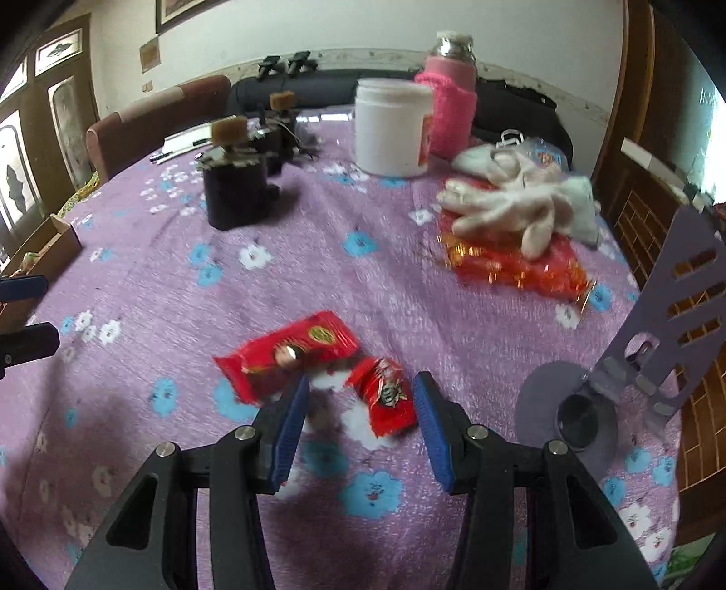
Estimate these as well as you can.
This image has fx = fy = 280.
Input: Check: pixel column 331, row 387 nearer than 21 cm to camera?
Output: Yes.
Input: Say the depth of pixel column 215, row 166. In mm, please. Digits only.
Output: 177
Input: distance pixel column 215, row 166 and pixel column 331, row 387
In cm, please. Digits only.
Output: 18.4
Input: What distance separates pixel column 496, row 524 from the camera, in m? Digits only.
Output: 0.041
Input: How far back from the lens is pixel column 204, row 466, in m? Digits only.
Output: 0.063
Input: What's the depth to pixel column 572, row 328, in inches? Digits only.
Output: 5.8
